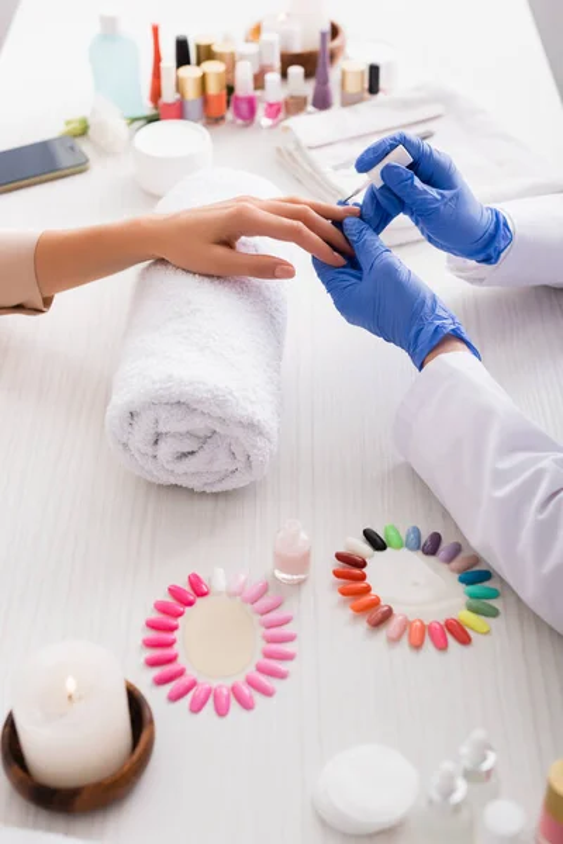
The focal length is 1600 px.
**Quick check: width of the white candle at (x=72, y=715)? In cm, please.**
~7.3 cm

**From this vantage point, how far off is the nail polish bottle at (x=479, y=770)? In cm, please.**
~105.4 cm

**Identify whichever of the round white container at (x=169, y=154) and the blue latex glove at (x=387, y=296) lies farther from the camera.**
the round white container

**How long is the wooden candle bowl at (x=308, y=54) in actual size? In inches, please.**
~4.1 in

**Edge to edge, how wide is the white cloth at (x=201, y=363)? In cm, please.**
~11.9 cm

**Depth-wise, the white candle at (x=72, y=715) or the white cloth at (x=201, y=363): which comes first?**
the white candle

